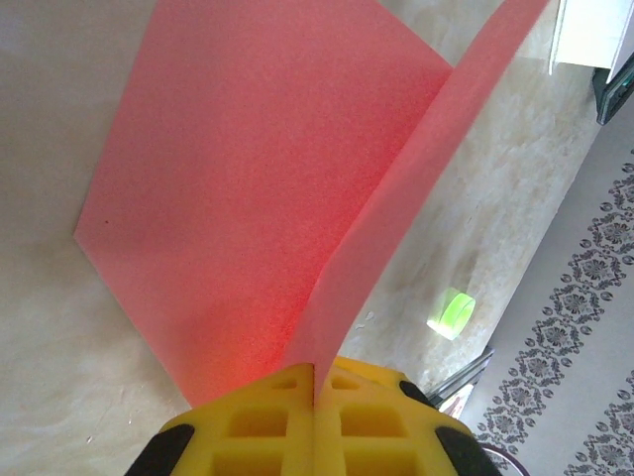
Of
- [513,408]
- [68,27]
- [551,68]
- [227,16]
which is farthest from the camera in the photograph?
[513,408]

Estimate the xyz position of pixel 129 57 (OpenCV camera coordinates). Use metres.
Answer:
(-0.043, -0.044, 0.092)

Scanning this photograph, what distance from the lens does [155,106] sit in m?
0.101

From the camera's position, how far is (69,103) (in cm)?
8.8

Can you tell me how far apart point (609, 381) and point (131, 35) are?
2.352 ft

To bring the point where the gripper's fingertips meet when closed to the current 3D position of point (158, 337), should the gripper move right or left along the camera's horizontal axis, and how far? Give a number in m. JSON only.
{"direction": "left", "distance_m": 0.052}

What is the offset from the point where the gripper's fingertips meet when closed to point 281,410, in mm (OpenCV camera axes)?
(-6, -3, -22)

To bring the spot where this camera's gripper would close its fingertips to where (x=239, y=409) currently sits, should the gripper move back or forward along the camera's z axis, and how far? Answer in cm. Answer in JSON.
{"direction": "back", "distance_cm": 2.2}

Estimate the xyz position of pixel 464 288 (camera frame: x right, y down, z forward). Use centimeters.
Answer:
(14.9, 4.5, 37.8)

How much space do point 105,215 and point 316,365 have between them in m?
0.069

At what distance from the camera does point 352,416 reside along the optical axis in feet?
0.237

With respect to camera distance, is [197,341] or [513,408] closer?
[197,341]

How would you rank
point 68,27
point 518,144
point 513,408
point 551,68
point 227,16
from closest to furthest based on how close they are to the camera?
point 68,27 < point 227,16 < point 551,68 < point 518,144 < point 513,408

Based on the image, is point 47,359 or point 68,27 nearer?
point 68,27

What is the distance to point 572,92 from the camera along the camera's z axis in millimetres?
353

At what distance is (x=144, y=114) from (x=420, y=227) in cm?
18.9

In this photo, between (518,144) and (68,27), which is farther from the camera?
(518,144)

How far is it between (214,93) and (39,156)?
4.4 cm

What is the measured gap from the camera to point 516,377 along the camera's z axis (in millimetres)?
642

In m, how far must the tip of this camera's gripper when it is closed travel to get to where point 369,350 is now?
0.193

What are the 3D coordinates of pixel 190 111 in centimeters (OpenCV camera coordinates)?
(-3.2, -3.4, 10.3)

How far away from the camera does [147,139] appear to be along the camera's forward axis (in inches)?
4.05

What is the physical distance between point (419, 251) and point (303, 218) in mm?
146

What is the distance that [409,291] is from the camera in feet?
0.924

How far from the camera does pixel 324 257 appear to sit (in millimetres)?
151

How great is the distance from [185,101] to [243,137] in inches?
0.73

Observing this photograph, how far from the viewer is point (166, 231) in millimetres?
115
